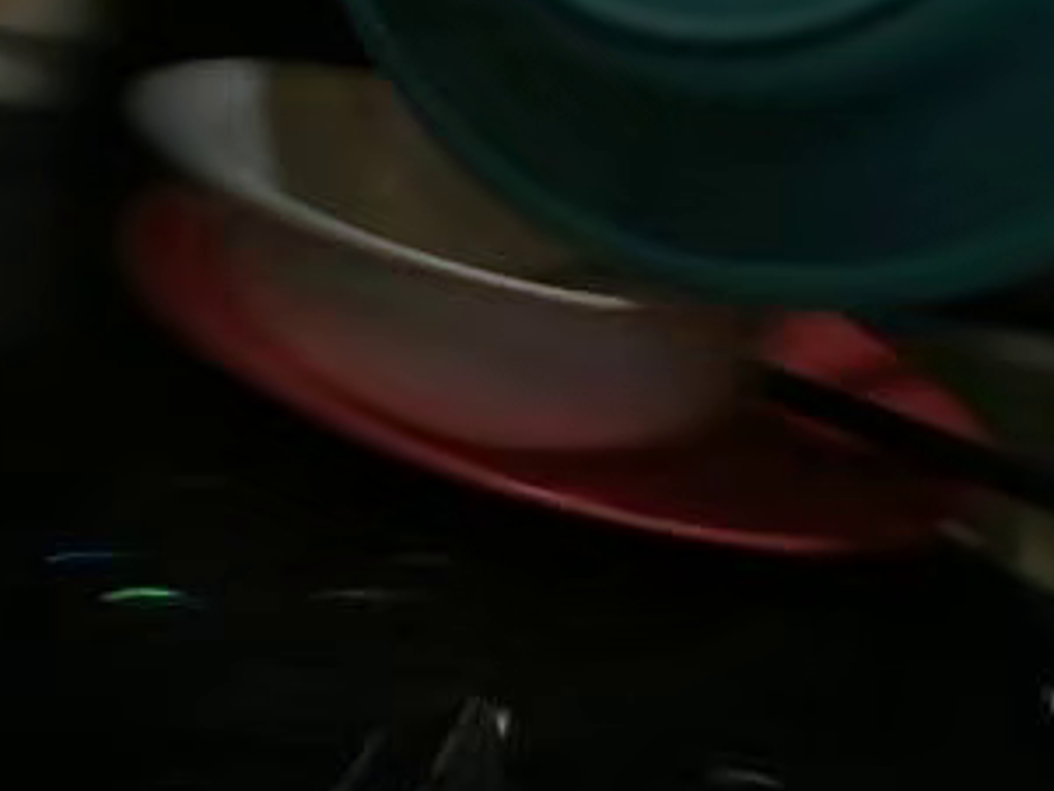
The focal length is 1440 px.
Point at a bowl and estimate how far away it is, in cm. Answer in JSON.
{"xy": [442, 309], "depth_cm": 26.6}
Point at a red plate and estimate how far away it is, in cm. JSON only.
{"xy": [849, 502], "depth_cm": 33.3}
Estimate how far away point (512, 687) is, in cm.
24.2
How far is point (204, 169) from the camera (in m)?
0.27
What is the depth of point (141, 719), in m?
0.21
